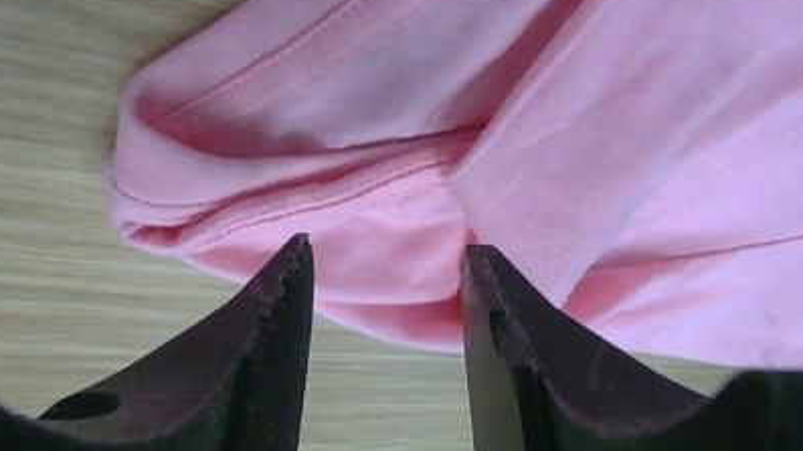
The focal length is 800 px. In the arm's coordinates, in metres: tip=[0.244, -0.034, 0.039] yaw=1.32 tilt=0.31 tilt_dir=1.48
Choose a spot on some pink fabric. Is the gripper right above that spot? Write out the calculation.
Pink fabric: pixel (702, 112)
Spot straight below the gripper: (357, 155)
Gap right in the image ~ 0.078 m
Gap up in the image ~ -0.002 m
Image right, in the arm's axes = (cos(yaw), sin(yaw)) = (cos(1.32), sin(1.32)) = (0.248, 0.969)
Image up, in the arm's axes = (-sin(yaw), cos(yaw)) = (-0.969, 0.248)
Move = gap right * image right + gap up * image up = 0.078 * (0.248, 0.969) + (-0.002) * (-0.969, 0.248) = (0.021, 0.075) m
Target = tip + move = (0.244, -0.034) + (0.021, 0.075) = (0.265, 0.041) m
Length of the move = sqrt(0.021**2 + 0.075**2) = 0.078 m
Lined up (within 0.02 m)? 0.078 >= 0.02, so no
